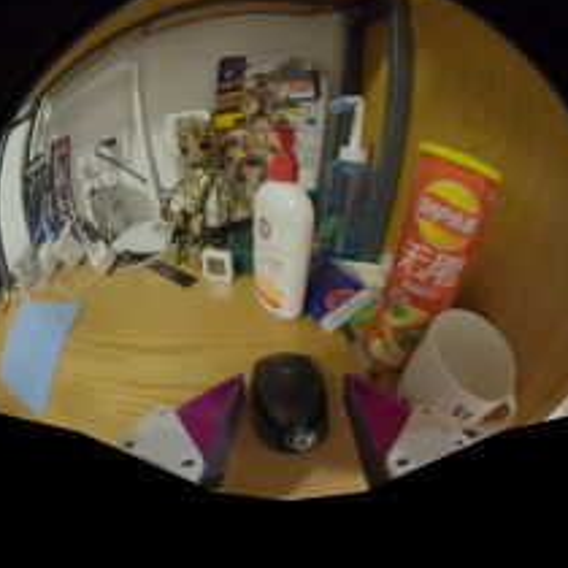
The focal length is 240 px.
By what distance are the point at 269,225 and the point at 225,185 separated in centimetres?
19.3

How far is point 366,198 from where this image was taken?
11.94 inches

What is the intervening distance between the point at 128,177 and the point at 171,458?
0.54 meters

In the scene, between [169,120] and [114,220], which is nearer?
[169,120]

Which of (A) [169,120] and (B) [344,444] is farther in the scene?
(A) [169,120]

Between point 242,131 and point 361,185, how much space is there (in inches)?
8.74

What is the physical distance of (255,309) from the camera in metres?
0.29

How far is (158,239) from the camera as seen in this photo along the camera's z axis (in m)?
0.40

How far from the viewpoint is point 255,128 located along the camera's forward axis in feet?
1.11

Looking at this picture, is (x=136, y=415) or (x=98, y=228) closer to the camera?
(x=136, y=415)

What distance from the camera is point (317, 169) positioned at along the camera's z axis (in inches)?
15.65

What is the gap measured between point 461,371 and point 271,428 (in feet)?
0.60

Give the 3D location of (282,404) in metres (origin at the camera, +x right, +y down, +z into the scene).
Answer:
(-0.001, 0.088, 0.159)

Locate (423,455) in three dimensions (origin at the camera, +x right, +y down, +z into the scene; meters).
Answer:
(0.056, 0.069, 0.062)

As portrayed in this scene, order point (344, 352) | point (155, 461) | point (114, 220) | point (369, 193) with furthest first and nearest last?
point (114, 220), point (369, 193), point (344, 352), point (155, 461)

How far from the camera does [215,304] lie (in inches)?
11.44

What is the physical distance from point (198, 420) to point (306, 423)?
0.267 feet

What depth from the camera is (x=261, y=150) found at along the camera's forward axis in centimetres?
36.3

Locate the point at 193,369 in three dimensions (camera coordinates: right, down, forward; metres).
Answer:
(-0.091, 0.084, 0.213)

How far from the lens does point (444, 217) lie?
12.6 cm

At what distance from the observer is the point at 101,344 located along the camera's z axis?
218 mm

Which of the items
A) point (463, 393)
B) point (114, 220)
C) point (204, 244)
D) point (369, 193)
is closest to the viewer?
point (463, 393)

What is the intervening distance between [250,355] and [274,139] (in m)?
0.34
